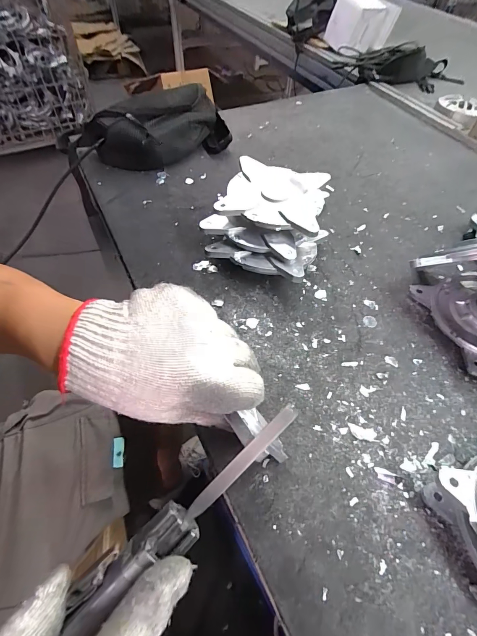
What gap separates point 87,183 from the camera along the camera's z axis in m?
0.590

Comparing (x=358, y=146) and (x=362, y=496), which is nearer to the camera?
(x=362, y=496)

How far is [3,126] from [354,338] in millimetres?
1991

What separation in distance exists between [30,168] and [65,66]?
52.0cm

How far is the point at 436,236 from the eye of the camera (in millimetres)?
538

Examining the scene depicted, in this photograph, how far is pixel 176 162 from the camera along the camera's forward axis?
0.630 m

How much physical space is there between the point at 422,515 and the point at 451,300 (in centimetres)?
27.5

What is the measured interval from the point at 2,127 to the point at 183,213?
1.665 m

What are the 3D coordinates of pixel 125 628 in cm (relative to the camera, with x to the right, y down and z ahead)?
(-5.5, 15.2, 16.8)

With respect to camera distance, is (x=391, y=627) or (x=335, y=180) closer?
(x=391, y=627)

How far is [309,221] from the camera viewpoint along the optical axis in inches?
16.80

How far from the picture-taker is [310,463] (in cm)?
34.1

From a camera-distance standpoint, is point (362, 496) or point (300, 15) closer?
point (362, 496)

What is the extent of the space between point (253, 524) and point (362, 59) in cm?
106.8

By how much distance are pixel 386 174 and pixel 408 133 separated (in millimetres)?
196

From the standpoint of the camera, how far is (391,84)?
87.8 cm

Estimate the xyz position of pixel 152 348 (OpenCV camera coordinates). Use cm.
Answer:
(-5.5, 1.9, 21.8)

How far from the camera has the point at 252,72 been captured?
2371mm

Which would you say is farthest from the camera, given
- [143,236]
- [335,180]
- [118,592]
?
[335,180]

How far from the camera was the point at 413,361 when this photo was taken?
410 mm

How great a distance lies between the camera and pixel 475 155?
67.4 centimetres

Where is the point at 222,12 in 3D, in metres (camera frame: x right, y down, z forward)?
(-0.064, -1.237, 1.326)

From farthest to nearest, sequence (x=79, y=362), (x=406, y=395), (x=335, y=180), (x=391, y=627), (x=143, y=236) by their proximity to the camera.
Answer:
(x=335, y=180) > (x=143, y=236) > (x=406, y=395) > (x=391, y=627) > (x=79, y=362)
